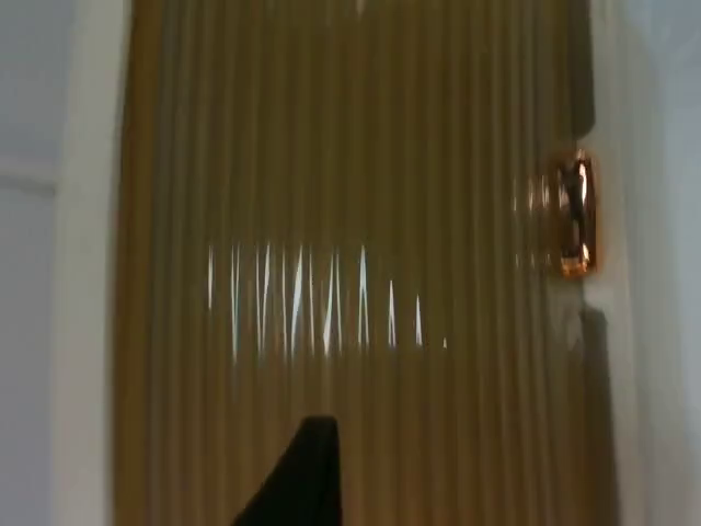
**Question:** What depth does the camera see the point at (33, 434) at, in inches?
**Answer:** 19 in.

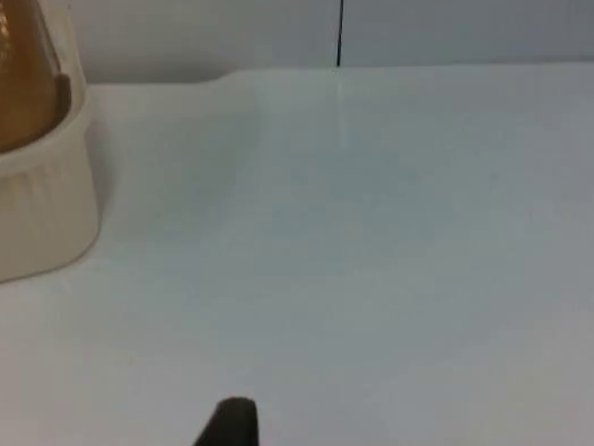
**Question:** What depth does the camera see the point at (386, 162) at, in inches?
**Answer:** 27 in.

